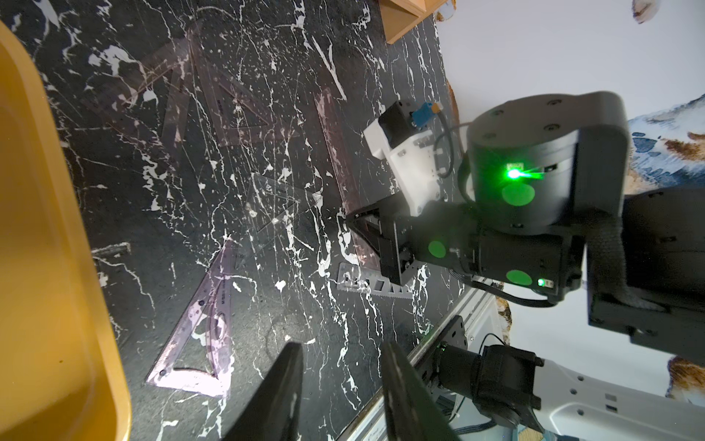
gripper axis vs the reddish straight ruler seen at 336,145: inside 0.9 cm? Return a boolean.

false

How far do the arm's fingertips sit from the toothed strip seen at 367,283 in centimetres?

24.1

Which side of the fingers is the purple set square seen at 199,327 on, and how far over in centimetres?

left by 11.9

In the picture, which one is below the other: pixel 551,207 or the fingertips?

the fingertips

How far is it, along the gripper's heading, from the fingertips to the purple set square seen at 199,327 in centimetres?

7.9

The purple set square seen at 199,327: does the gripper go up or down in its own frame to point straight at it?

down

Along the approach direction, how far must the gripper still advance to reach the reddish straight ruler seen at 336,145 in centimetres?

26.0

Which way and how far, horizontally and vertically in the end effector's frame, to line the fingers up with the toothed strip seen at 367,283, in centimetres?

right by 3.1, down by 13.7

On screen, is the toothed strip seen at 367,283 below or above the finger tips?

above

